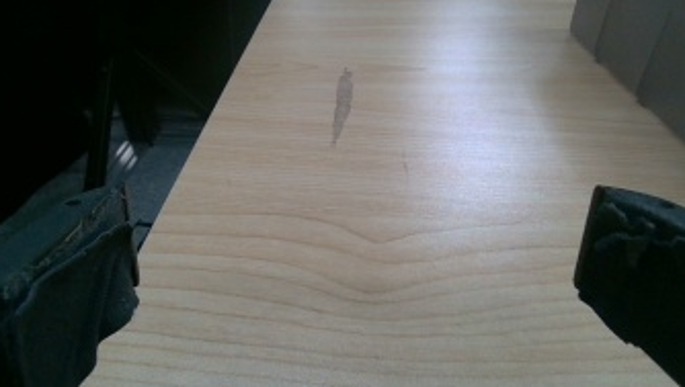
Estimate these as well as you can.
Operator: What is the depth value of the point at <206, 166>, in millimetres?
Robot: 204 mm.
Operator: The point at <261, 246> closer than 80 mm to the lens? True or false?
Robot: False.
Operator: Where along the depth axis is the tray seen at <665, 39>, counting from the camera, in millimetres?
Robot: 243 mm.
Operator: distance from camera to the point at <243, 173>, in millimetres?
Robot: 201 mm.
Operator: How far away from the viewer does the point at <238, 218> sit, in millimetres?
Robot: 178 mm.
